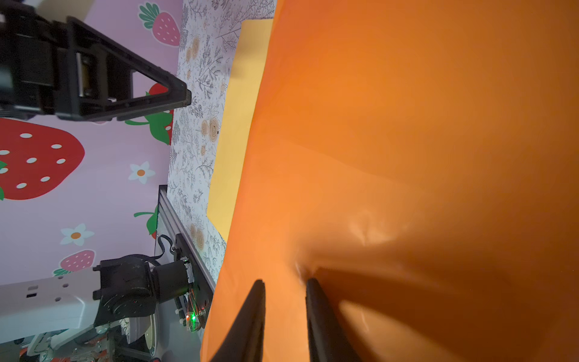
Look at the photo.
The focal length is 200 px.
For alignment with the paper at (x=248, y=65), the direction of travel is left.
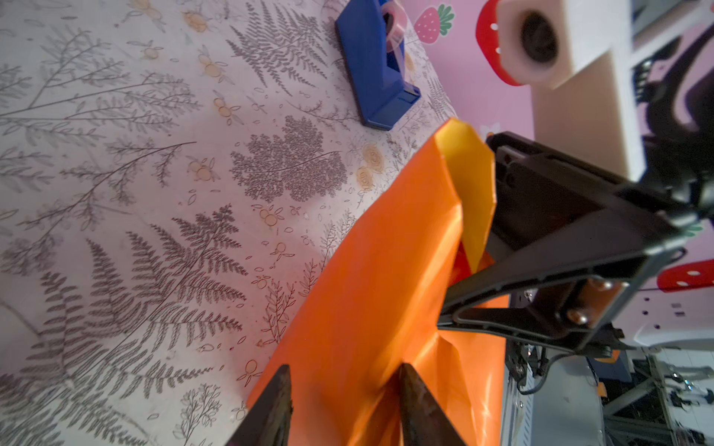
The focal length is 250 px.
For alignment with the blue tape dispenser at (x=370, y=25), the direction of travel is right.
